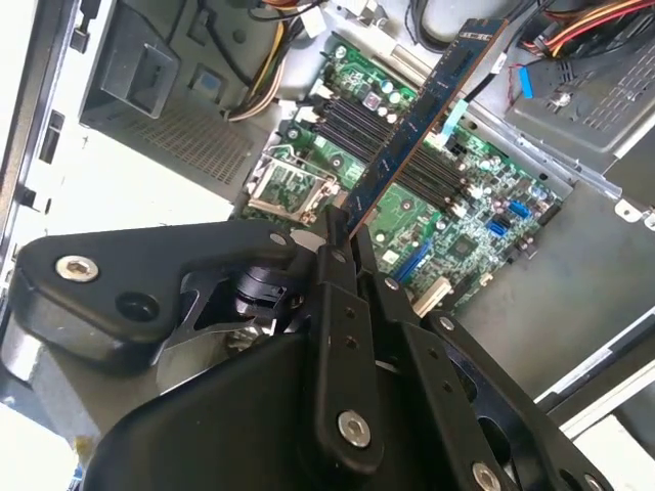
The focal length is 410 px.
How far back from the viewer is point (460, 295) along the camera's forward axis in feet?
1.327

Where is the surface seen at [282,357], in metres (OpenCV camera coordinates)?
(-0.009, 0.022, 0.080)

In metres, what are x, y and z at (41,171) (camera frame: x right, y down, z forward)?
(-0.135, -0.035, 0.190)

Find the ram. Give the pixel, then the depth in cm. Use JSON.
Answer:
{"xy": [420, 123], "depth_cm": 13.6}

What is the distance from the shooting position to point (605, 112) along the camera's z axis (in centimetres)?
23.0

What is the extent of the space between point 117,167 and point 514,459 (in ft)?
0.660

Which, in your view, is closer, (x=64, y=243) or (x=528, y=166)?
(x=64, y=243)

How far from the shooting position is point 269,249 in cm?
10.5

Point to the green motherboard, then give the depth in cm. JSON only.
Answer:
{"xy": [481, 220], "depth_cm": 36.9}

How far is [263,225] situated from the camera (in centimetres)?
11.4

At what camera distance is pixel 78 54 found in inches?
6.53

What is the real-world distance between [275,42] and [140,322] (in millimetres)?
284

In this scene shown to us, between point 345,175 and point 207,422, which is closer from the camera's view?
point 207,422

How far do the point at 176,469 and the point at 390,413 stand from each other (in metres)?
0.041

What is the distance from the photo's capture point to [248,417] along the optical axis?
0.211ft

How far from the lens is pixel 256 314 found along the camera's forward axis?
10.8 centimetres

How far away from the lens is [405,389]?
84mm

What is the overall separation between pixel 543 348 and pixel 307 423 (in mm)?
308
